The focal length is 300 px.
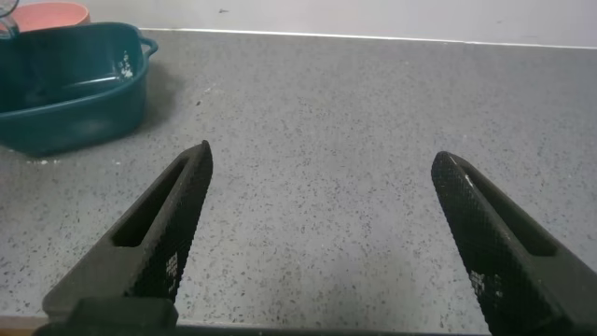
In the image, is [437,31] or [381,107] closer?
[381,107]

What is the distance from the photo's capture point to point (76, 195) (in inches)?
12.78

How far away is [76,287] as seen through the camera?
6.2 cm

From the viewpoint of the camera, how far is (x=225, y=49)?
0.568 metres

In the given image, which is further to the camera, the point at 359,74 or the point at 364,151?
the point at 359,74

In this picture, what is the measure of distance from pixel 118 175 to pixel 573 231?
19.31 inches

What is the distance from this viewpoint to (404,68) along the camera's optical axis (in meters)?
0.530

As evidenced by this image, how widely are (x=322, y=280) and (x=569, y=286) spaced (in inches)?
8.56

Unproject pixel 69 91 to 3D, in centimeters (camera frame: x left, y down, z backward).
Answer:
(34.2, -12.1, -45.2)

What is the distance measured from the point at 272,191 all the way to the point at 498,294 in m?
0.269

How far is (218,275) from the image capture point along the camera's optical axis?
267 millimetres

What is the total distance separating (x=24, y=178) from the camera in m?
0.340

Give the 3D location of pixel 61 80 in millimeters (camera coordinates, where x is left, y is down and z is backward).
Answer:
(350, -135, -446)

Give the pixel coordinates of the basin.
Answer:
(69, 98)

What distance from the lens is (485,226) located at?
3.27 inches

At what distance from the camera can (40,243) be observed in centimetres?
28.5

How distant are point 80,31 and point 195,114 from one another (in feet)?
0.673

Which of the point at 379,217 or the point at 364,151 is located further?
the point at 364,151
